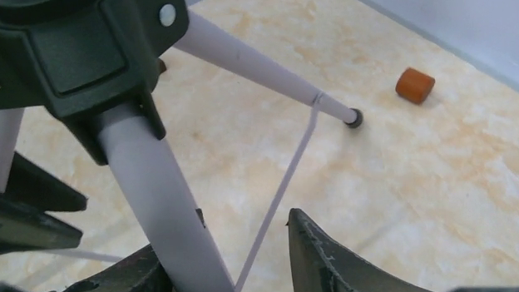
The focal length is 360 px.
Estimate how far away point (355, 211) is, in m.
0.323
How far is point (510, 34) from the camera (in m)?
0.397
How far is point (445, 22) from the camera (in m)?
0.458
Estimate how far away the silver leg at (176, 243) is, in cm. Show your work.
Physical size ≈ 1.3 cm
Opposite edges: (156, 253), (205, 229)
Size in the image = √((205 − 156)² + (253 − 229)²) = 55 px
Distance from the camera = focal length × physical size ÷ size in the image = 360 × 1.3 ÷ 55 = 8.5 cm
